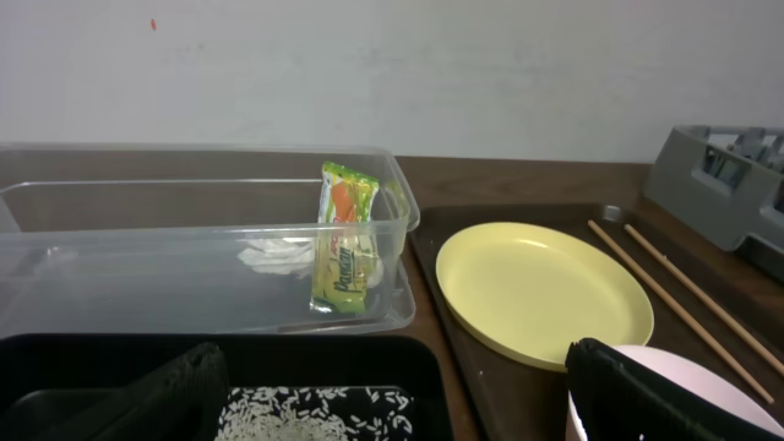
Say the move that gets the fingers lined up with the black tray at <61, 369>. 20.3 cm to the left / 11.5 cm down
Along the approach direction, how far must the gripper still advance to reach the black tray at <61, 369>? About 10.5 cm
